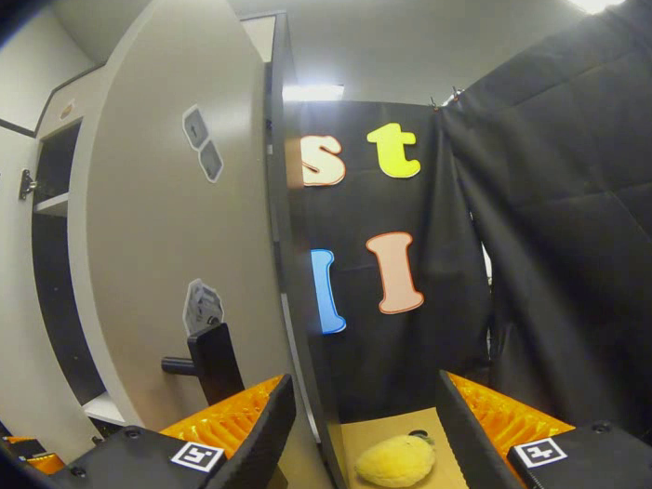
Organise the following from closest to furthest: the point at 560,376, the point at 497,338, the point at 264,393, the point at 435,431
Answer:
the point at 264,393 → the point at 560,376 → the point at 435,431 → the point at 497,338

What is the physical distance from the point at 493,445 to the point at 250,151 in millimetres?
312

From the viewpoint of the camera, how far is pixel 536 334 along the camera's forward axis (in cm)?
61.5

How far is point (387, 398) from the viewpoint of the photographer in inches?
33.37

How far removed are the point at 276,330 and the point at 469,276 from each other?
0.780 meters

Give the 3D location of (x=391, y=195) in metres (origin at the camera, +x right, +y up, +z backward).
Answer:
(0.219, 0.190, -0.979)

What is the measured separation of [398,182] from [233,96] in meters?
0.834

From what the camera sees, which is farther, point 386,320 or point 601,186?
point 386,320

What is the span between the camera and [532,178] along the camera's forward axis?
64.8 cm

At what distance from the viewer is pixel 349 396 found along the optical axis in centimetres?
84.1

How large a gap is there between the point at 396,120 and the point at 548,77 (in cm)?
65.3

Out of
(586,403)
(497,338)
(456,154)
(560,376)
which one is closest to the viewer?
(586,403)

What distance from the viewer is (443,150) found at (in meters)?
1.037

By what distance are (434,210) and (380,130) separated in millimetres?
417

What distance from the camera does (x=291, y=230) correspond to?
318 mm

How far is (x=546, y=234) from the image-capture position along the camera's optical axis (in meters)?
0.603

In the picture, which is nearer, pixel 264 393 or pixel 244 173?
pixel 264 393

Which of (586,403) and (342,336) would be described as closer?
(586,403)

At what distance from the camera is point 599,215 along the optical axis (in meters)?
0.445

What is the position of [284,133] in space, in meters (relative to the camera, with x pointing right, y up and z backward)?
(-0.052, 0.148, -0.325)

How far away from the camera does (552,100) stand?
535mm

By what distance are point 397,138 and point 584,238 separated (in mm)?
791

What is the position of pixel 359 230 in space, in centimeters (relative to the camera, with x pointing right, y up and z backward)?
(10.5, 5.2, -93.3)
